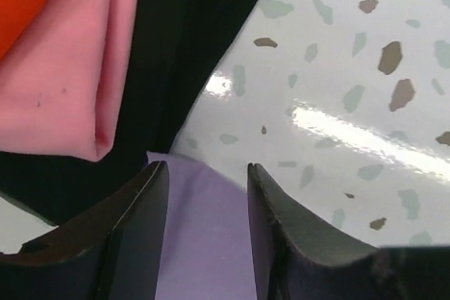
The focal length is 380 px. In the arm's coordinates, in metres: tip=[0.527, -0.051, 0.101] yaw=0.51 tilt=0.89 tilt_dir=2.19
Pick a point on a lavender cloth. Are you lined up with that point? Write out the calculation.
Lavender cloth: at (205, 298)
Where the gripper would land if lowered vertically: (231, 153)
Offset right in the picture ≈ -0.017 m
Offset up in the picture ≈ -0.092 m
Picture right, in the arm's axes = (cos(yaw), sin(yaw)) = (cos(0.51), sin(0.51)) = (0.873, 0.488)
Picture up, in the arm's axes = (-sin(yaw), cos(yaw)) = (-0.488, 0.873)
Move = offset right × picture right + offset up × picture up = -0.017 × (0.873, 0.488) + (-0.092) × (-0.488, 0.873) = (0.030, -0.089) m
Target = tip + move = (0.527, -0.051) + (0.030, -0.089) = (0.557, -0.140) m
Distance to move = √(0.030² + (-0.089)²) = 0.094 m
Lined up (within 0.02 m)? 0.094 ≥ 0.02, so no
